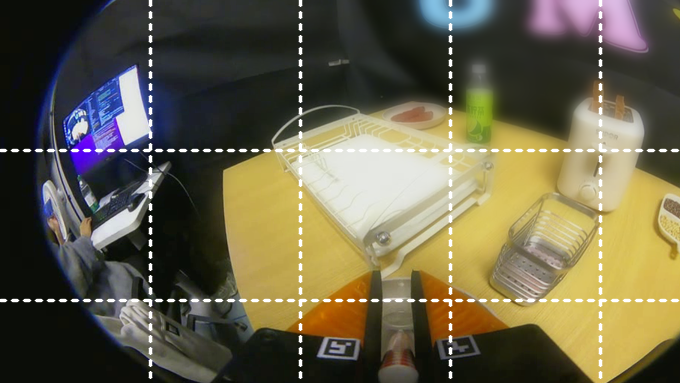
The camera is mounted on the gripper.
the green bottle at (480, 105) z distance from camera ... 0.402 m.
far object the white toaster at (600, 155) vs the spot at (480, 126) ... The spot at (480, 126).
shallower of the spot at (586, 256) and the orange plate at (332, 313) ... The orange plate at (332, 313).
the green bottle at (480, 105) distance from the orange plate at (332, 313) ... 0.487 m.
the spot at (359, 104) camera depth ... 1.111 m.
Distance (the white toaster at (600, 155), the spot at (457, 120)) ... 0.494 m.
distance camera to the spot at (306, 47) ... 0.920 m.
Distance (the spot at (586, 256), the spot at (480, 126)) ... 0.363 m.
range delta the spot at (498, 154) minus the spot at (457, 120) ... -0.200 m.
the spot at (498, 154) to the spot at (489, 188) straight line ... 0.170 m.
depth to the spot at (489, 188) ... 0.326 m.
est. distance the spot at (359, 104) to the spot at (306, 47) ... 0.417 m.
